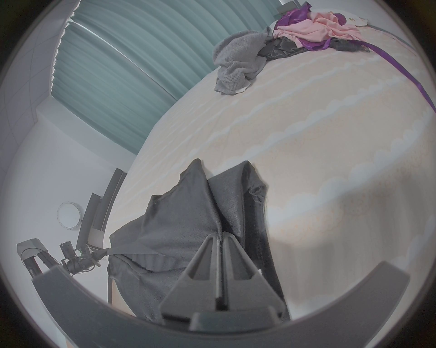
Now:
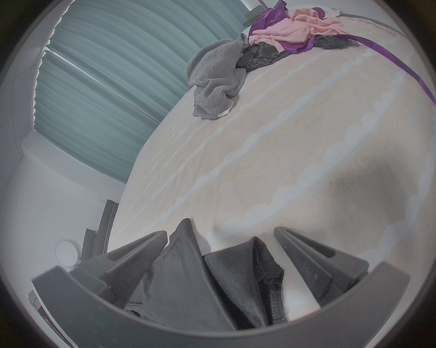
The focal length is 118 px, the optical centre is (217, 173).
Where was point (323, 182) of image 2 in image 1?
[302, 131]
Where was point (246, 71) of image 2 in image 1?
[267, 59]
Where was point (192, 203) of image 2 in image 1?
[204, 151]
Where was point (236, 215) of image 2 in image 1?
[237, 153]
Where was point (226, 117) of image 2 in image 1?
[242, 94]
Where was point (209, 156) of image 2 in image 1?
[224, 119]
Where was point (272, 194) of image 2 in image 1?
[265, 138]
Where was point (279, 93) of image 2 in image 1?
[287, 78]
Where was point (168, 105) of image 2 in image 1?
[188, 84]
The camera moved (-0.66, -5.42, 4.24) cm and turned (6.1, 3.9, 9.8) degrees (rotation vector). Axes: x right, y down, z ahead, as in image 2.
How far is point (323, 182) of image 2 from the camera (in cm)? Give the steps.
Match in image 1: (302, 131)
Lens distortion: too large to triangulate
Depth ≈ 7.2 cm
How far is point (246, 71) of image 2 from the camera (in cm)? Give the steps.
Match in image 1: (267, 59)
Lens distortion: too large to triangulate
Depth ≈ 25.5 cm
